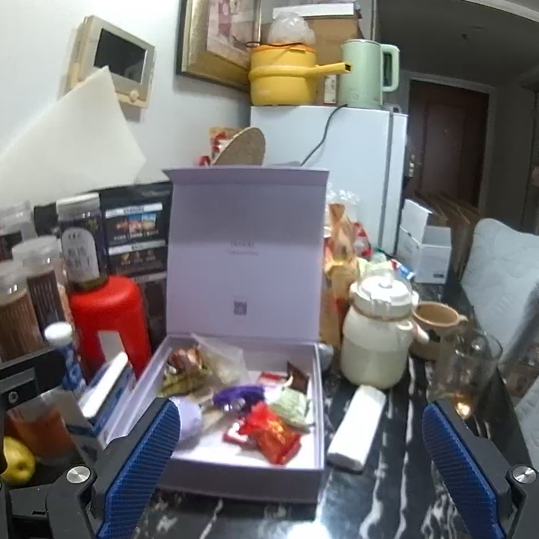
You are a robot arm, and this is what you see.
| closer to camera (the red canister at 112,307 vs the box at 244,239) | red canister |
| object length the red packet at 275,440 (millimetres) | 69 |
| estimated depth of the red packet at 275,440 (millimetres) | 357 |
